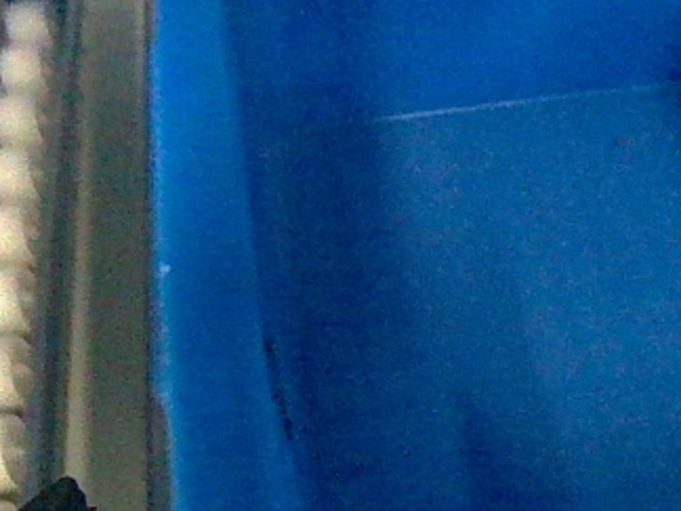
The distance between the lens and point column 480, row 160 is 35 cm.
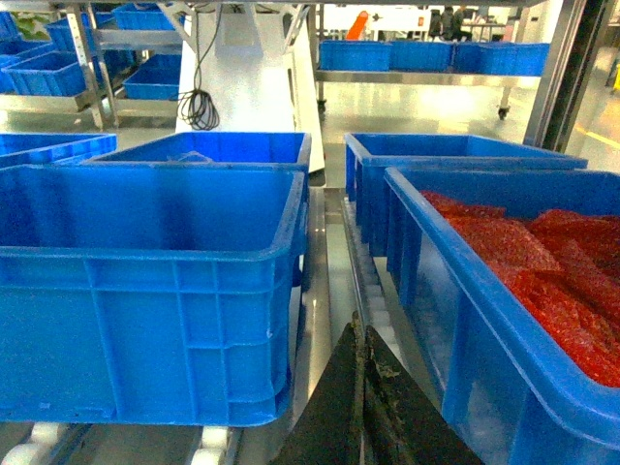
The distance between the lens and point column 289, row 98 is 126 cm.
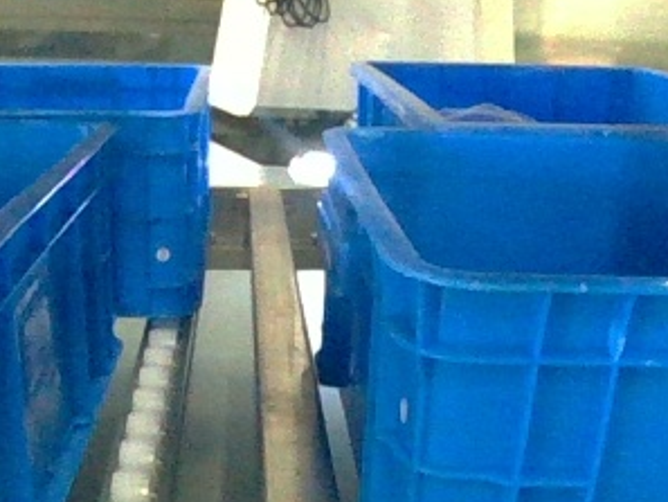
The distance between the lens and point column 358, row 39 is 134 cm.
